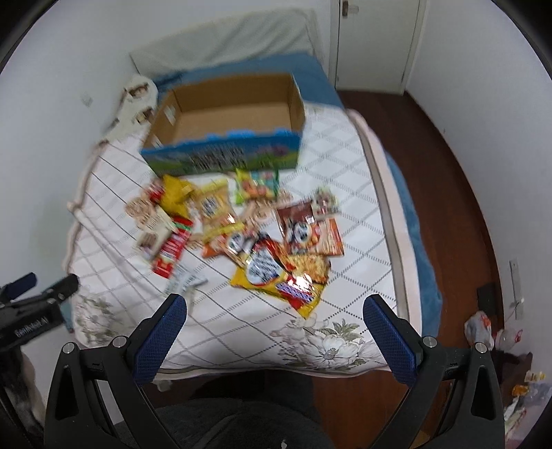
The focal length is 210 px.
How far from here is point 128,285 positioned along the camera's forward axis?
408 mm

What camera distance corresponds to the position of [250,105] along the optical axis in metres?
0.54

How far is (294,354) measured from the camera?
31.3 cm

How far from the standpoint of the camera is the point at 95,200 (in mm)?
461

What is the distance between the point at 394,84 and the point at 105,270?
2.56 metres

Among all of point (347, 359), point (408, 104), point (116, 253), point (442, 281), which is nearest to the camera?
point (347, 359)

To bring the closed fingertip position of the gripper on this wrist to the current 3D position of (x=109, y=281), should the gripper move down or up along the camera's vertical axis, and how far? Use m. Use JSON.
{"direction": "down", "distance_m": 0.081}

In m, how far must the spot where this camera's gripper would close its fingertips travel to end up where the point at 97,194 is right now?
0.64

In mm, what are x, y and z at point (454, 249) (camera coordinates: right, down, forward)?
(1229, 110, 1051)

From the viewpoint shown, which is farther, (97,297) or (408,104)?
(408,104)

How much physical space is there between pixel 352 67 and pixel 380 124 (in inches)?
25.43

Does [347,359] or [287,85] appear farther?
[287,85]

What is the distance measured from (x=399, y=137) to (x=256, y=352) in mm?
1794

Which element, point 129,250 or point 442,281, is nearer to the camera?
point 129,250

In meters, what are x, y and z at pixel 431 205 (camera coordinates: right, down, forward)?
(1.101, -0.196, 1.171)

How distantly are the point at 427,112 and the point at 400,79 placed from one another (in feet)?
1.44

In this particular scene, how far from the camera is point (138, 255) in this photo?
433 mm

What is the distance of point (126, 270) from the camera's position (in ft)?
1.37

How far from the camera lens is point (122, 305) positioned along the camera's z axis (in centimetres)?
38.8

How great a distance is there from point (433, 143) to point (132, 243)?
2.17 m

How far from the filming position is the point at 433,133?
4.631 ft

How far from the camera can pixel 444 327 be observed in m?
0.89

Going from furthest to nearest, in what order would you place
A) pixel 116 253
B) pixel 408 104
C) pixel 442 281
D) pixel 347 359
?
1. pixel 408 104
2. pixel 442 281
3. pixel 116 253
4. pixel 347 359

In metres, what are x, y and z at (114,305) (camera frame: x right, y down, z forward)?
(-0.381, 0.171, 0.385)

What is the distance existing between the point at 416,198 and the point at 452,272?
55.7 centimetres

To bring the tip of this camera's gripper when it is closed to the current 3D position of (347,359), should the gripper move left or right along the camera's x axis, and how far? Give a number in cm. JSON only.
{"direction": "right", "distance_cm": 12.4}

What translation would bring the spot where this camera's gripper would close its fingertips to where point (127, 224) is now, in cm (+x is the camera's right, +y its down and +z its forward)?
(-37.0, -5.9, 32.1)
